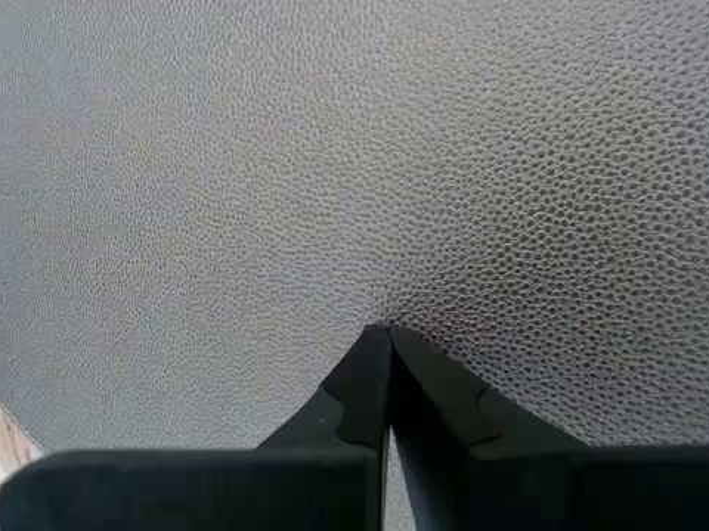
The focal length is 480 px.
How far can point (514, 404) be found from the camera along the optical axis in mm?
70

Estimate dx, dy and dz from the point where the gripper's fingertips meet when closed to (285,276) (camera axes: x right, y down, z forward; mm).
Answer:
(-26, -16, 5)

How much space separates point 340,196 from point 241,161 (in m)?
0.03

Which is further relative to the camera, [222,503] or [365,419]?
[365,419]

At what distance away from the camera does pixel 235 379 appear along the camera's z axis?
125 mm

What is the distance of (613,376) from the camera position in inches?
3.57

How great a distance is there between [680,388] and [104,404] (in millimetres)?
149

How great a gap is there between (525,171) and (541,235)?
12 millimetres

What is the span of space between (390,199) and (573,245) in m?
0.04

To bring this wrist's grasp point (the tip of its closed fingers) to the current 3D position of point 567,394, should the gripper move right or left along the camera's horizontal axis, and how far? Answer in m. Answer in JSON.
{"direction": "right", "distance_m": 0.033}

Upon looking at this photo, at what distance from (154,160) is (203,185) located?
1.7 cm

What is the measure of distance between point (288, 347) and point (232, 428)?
3.1 cm

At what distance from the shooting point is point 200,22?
11.1cm

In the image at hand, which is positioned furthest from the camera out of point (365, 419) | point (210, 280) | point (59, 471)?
point (210, 280)

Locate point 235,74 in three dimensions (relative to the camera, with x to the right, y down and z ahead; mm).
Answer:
(-27, -44, 110)

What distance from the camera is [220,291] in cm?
12.2

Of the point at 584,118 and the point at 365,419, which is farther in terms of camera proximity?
the point at 584,118

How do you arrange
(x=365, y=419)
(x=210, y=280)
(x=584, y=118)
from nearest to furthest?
1. (x=365, y=419)
2. (x=584, y=118)
3. (x=210, y=280)

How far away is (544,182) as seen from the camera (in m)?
0.09

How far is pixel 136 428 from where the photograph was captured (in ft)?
0.46

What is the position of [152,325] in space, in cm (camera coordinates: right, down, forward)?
(-5.6, 1.7, 13.3)

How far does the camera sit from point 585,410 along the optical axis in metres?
0.09

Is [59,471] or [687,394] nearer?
[59,471]

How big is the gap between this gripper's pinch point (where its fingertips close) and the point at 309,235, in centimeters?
3.2

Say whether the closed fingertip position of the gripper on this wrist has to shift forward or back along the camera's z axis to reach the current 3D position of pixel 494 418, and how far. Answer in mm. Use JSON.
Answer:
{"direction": "back", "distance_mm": 43}

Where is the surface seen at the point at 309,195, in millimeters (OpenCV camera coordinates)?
(-10, -16, 108)

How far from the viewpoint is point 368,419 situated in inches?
2.53
